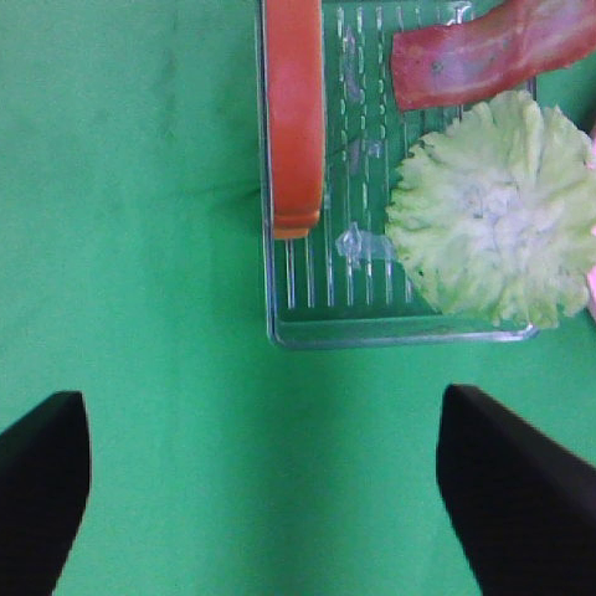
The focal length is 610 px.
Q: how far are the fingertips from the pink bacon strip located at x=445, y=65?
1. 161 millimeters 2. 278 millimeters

2.

